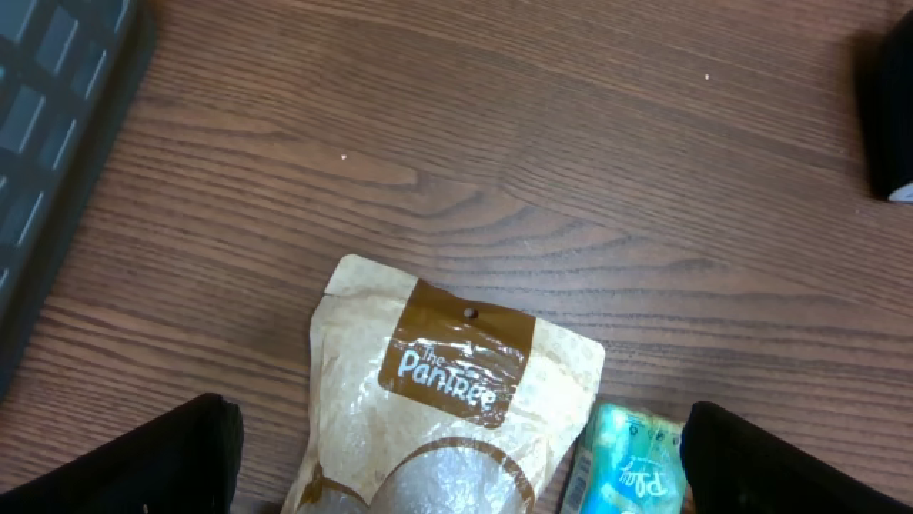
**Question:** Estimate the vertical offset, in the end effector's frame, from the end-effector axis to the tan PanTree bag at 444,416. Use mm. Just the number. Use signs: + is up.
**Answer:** -97

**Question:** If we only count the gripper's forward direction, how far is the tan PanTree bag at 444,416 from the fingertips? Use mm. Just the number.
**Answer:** 99

